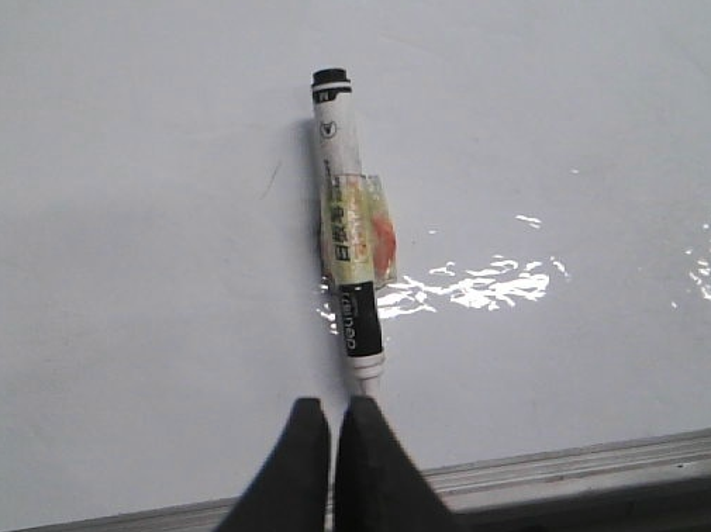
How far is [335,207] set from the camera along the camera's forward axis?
255 mm

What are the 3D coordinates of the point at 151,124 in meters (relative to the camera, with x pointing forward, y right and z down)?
(0.273, -0.081, -0.056)

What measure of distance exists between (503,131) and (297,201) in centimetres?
9.0

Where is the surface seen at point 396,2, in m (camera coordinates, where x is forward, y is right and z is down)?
(0.283, 0.017, -0.108)

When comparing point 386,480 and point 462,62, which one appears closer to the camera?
point 386,480

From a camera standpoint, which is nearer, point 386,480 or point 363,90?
point 386,480

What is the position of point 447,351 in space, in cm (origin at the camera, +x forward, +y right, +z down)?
(28.5, 3.7, 3.5)

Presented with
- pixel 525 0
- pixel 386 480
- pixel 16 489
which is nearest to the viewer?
pixel 386 480

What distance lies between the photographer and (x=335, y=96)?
0.821 ft

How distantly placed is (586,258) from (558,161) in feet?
0.137

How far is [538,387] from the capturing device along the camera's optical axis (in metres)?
0.289

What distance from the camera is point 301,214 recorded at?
0.918 ft

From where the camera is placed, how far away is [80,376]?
270 mm

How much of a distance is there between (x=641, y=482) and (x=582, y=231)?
4.10 inches

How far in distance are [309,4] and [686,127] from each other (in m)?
0.165

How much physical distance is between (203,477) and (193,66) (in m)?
0.163

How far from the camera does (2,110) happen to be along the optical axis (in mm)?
267

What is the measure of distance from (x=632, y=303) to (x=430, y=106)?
0.384 feet

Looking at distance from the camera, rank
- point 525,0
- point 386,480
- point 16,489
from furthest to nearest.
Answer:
point 525,0, point 16,489, point 386,480

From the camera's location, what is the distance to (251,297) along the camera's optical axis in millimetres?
277

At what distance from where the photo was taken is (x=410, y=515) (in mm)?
79

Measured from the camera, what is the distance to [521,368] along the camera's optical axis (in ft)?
0.946
